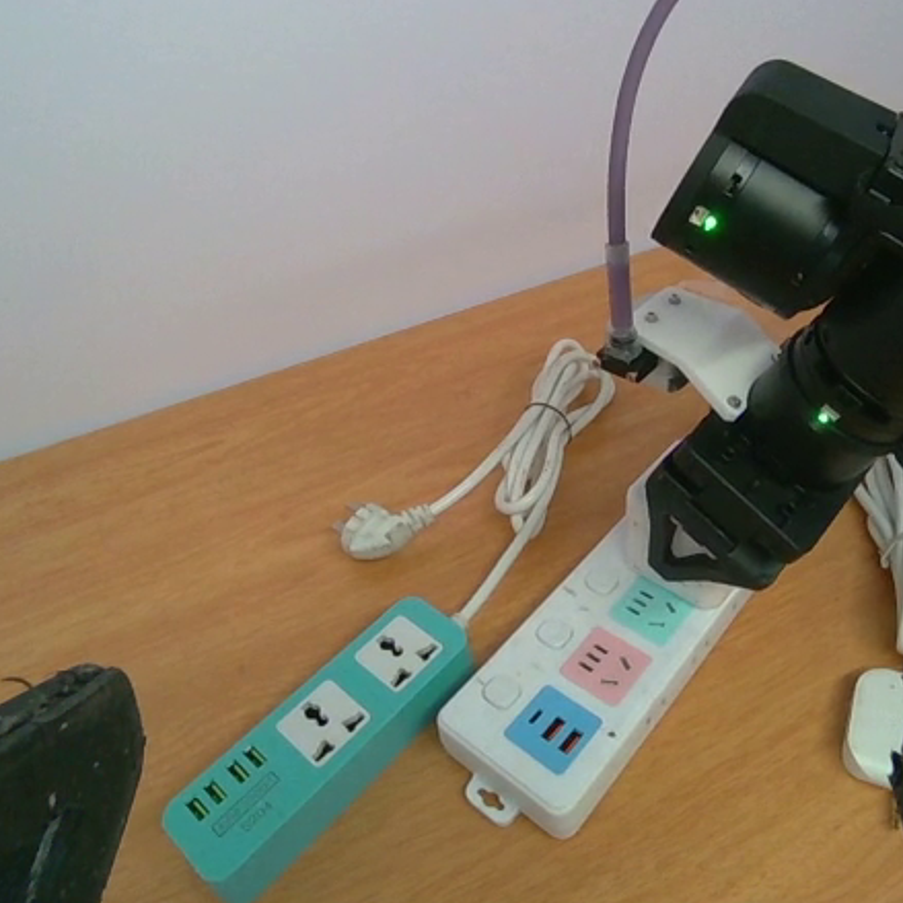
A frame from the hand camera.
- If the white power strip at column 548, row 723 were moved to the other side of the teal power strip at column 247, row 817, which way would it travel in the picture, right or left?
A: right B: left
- B
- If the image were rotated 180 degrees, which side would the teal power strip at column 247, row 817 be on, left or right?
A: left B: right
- B
